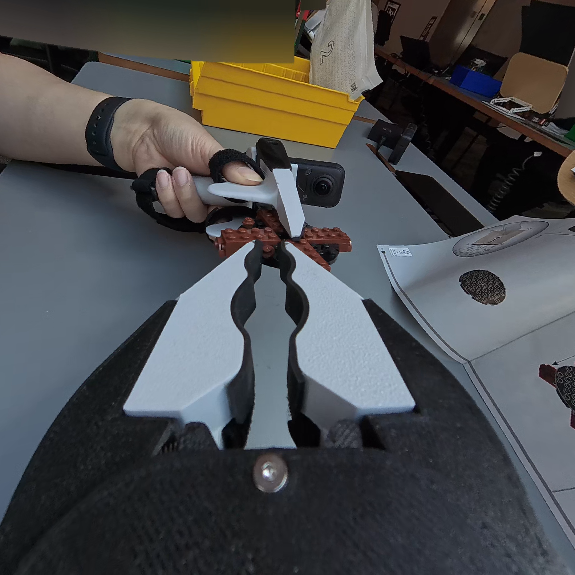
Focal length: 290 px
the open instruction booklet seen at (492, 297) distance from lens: 26.6 centimetres
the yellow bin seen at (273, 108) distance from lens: 48.6 centimetres
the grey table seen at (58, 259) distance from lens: 23.9 centimetres
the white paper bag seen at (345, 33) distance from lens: 49.4 centimetres
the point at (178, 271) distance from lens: 27.0 centimetres
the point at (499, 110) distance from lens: 164.5 centimetres
